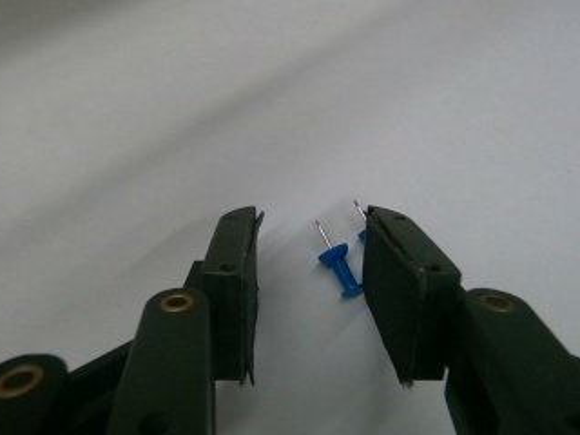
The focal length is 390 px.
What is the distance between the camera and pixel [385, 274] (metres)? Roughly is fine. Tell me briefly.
Somewhere near 0.08 m.
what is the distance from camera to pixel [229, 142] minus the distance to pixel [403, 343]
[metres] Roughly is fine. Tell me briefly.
Around 0.05 m deeper.
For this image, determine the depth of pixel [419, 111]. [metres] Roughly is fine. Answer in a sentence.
I'd say 0.14 m.
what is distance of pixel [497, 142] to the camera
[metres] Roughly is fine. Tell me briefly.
Close to 0.14 m.
